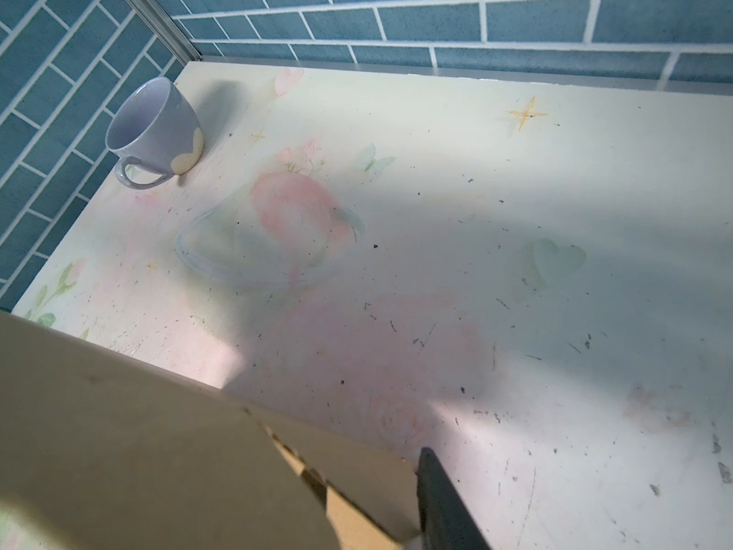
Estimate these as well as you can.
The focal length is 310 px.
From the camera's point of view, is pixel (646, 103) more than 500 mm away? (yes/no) no
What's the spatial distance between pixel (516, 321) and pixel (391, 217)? 141 mm
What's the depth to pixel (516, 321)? 223 mm
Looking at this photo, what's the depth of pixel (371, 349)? 256 mm
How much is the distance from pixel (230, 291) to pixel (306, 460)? 299 mm
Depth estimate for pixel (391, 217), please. 300 mm
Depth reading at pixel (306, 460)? 80 mm
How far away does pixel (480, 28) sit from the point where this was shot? 318 mm
